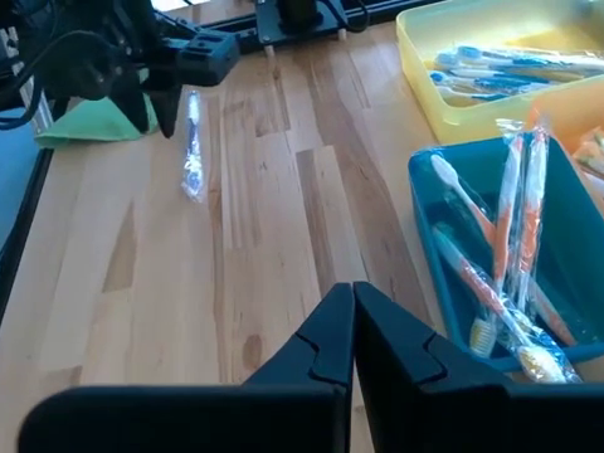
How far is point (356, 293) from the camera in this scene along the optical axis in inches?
3.75

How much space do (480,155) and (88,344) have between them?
1.279ft

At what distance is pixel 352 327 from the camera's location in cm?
7.9

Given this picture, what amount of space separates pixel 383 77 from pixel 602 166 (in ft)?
0.879

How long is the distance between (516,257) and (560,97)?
0.174m

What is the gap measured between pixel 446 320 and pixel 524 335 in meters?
0.068

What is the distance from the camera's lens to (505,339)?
10.46 inches

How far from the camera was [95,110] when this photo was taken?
557 millimetres

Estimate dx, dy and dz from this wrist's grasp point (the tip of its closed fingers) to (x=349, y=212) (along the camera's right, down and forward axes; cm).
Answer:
(3.3, -3.3, 30.1)

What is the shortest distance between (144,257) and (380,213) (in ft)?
0.802

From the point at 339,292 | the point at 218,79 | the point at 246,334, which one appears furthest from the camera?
the point at 246,334

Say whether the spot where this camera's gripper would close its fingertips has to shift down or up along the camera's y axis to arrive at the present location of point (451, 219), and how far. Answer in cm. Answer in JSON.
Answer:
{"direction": "up", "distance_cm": 2.5}

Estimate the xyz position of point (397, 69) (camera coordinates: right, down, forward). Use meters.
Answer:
(0.124, -0.203, 0.522)

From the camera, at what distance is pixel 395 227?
0.390 meters

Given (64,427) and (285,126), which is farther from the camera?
(285,126)

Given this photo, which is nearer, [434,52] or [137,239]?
[137,239]

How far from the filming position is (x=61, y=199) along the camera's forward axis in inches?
19.40

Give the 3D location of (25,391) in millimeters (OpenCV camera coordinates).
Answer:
(-241, 144, 363)

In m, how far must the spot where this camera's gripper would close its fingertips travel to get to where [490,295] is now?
0.214

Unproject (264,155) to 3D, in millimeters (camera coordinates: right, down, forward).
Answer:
(-42, -83, 476)

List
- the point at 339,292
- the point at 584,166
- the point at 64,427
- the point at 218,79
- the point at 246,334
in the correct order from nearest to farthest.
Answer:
the point at 64,427 → the point at 339,292 → the point at 218,79 → the point at 246,334 → the point at 584,166

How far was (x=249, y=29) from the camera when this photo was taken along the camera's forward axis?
2.047 feet

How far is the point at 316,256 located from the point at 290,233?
0.128 ft

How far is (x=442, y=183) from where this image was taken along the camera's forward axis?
34.4 centimetres

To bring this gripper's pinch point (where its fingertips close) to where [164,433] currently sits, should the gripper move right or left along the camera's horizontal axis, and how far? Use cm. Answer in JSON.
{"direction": "left", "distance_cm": 2.7}

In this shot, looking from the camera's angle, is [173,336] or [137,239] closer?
[173,336]

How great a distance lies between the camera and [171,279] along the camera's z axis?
0.401 metres
